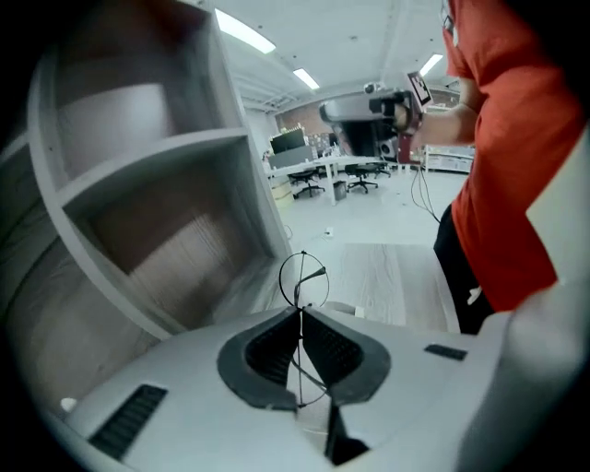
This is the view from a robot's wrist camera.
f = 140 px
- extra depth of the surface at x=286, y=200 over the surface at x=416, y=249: 246 cm
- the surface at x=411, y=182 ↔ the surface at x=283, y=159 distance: 231 cm
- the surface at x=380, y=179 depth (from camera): 245 cm
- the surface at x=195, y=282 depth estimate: 24 cm
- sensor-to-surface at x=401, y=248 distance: 26 cm
